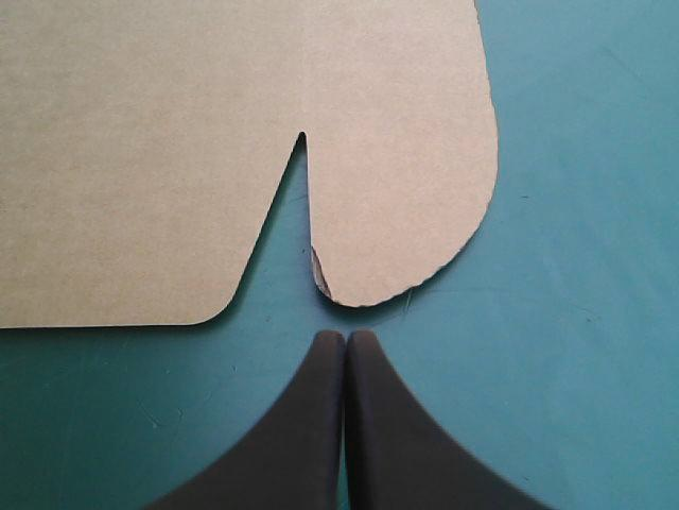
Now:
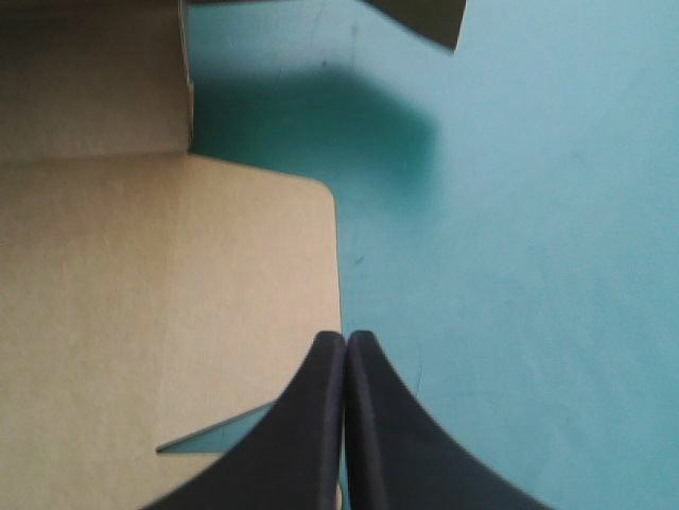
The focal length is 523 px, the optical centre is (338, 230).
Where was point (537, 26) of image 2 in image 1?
out of view
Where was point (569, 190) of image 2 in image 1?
[596, 80]
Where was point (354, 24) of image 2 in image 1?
out of view
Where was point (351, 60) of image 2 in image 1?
out of view
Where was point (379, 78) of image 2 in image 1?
out of view
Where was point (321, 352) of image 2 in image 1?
on the gripper
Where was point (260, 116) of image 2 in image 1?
out of view
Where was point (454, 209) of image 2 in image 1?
hidden
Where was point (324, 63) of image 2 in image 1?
out of view
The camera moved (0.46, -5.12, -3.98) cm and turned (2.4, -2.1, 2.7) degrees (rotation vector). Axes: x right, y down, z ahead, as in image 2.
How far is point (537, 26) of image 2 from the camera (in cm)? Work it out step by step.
In image 1: out of view, so can't triangulate
Estimated depth ≈ 38.0 cm
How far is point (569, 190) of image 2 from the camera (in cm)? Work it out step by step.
In image 1: (596, 80)
Lens distortion: small
Without the rotation = (596, 80) rotated by (-2.4, 2.1, -2.7) degrees = (610, 88)
Disparity in y = 88 - 190 = -102 px
Pixels from centre = 88 - 230 = -142 px
Depth = (focal length · move down - pixels from centre · move ahead) / disparity = (523 · (-5.12) - (-142) · (-3.98)) / (-102) = (-2677.76 - 565.16) / (-102) = -3242.92 / (-102) = 31.8 cm
